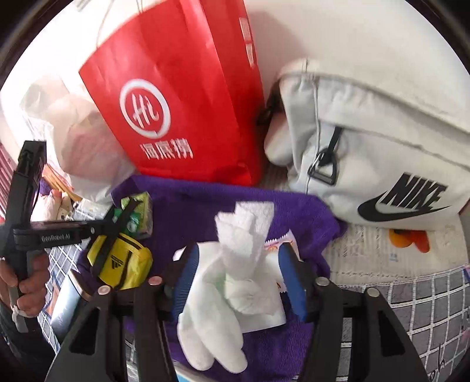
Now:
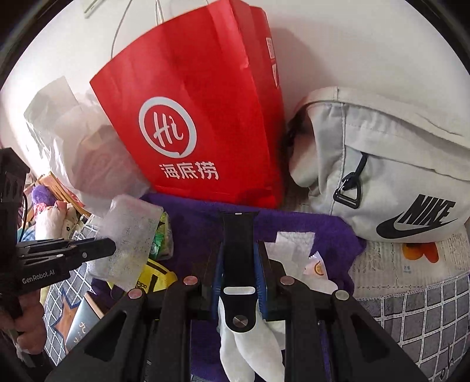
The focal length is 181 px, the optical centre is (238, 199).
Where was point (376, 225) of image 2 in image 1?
[357, 206]
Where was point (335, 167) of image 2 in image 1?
[309, 143]
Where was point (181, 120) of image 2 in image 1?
[155, 101]
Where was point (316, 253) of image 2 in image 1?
[289, 232]
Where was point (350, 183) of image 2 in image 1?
[325, 159]
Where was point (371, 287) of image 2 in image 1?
[352, 274]
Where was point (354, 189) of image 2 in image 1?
[330, 165]
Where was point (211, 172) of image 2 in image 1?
[185, 151]
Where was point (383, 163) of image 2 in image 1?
[361, 138]
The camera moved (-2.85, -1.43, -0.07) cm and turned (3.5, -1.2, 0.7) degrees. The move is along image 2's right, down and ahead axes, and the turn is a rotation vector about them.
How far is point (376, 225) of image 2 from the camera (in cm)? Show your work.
Same point in image 1: (357, 206)
Lens distortion: too large to triangulate
Depth ≈ 16.8 cm
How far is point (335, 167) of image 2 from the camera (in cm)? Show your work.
Same point in image 1: (309, 143)
Lens distortion: too large to triangulate
Depth ≈ 17.9 cm
